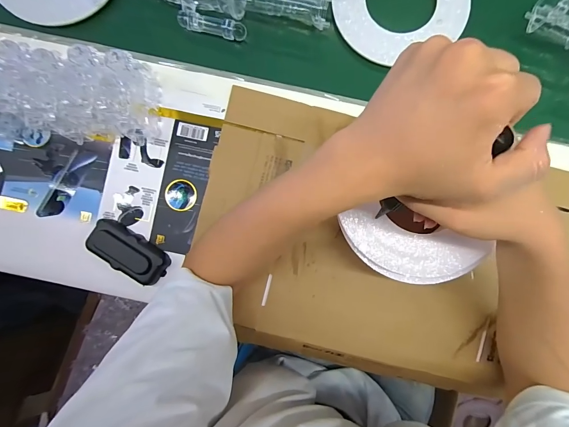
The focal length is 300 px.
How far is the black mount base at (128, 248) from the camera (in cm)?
41.2
